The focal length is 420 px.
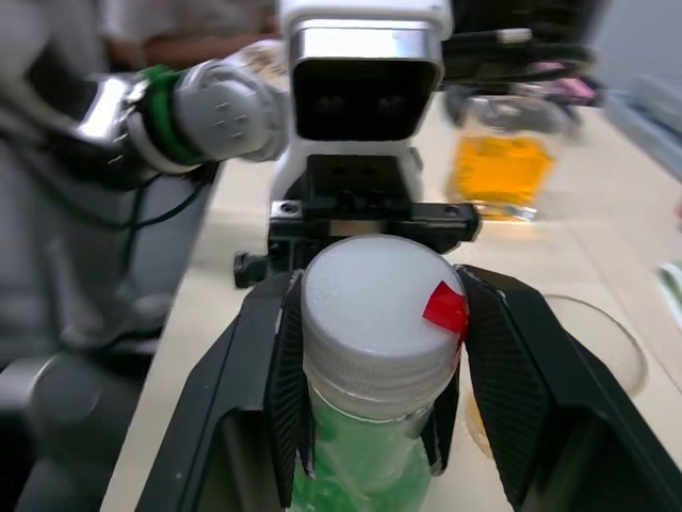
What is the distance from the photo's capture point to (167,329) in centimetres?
31.3

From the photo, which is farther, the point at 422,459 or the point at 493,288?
the point at 422,459

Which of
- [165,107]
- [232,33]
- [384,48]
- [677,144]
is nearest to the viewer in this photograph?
[384,48]

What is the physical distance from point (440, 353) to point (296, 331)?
1.17 inches

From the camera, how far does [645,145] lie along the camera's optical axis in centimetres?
63.4

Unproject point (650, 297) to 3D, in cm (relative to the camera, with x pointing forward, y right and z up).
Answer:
(40.2, 30.3, -4.2)

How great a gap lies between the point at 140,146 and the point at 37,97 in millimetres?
60

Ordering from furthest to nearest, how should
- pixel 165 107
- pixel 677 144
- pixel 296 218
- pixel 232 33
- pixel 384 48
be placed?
pixel 232 33, pixel 677 144, pixel 165 107, pixel 296 218, pixel 384 48

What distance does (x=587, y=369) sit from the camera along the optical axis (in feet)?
0.206

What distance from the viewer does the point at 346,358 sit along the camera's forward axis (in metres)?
0.085

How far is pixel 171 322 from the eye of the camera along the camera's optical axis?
0.318 meters

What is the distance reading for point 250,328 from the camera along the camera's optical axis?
7.1 centimetres

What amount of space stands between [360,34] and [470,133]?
336 millimetres

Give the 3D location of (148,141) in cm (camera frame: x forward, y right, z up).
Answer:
(26.4, -12.3, 7.2)

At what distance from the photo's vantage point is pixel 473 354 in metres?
0.087

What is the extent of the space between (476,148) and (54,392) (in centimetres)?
42.8

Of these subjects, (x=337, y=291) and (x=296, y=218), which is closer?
(x=337, y=291)

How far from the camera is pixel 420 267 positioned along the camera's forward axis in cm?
9.8

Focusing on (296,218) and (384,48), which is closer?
(384,48)

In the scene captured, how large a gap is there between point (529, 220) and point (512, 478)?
0.448 meters

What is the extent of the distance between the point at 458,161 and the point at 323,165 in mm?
320

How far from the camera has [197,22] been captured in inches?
34.08

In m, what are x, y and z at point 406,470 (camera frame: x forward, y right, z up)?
(0.122, 0.019, -0.064)
